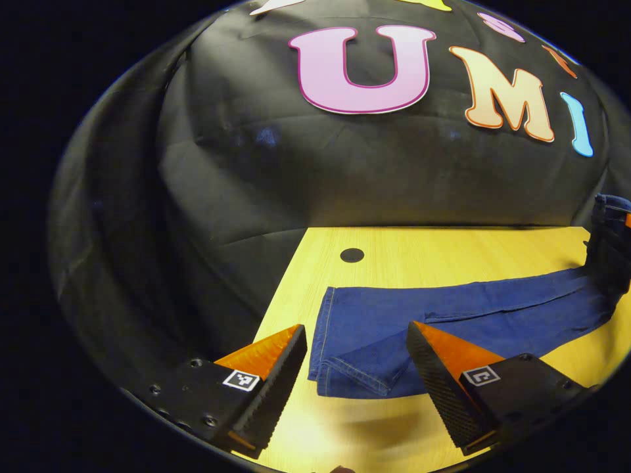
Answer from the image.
(1) Does the point at <513, 155> sit beyond the 0.16 metres mark from the camera?
(A) Yes
(B) No
Solution: A
(2) Does the point at <289, 355> sit beyond the 0.13 metres mark from the camera?
(A) No
(B) Yes
Solution: A
(3) Does the point at <447, 272> sit beyond the 0.8 metres mark from the camera?
(A) Yes
(B) No
Solution: B
(4) Does the point at <386, 108> sit beyond the 0.7 metres mark from the camera?
(A) Yes
(B) No
Solution: B
(5) Does the point at <316, 205> sit beyond the 0.8 metres mark from the camera?
(A) No
(B) Yes
Solution: A
(6) Does the point at <207, 202> sit beyond the 1 metre mark from the camera?
(A) No
(B) Yes
Solution: A
(7) The point at <418, 236> is how far from the camera?
(A) 0.717 metres
(B) 0.507 metres
(C) 0.359 metres
Solution: B
(8) Any idea how far the point at <418, 236> is from the point at <316, 205>?
(A) 0.284 metres
(B) 0.495 metres
Solution: A
